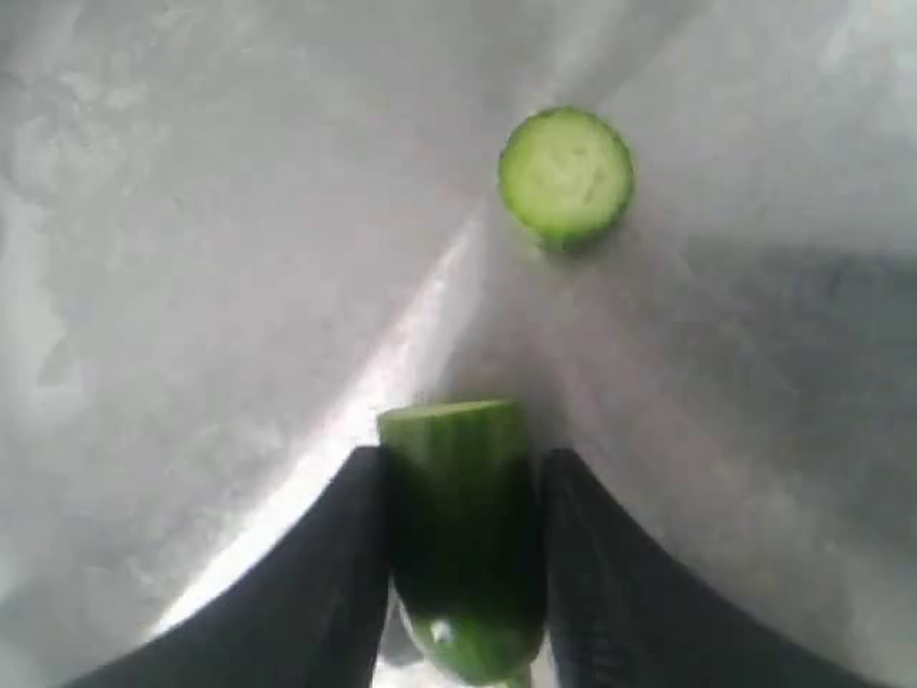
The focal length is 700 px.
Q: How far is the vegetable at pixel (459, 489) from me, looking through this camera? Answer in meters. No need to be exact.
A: 0.11 m
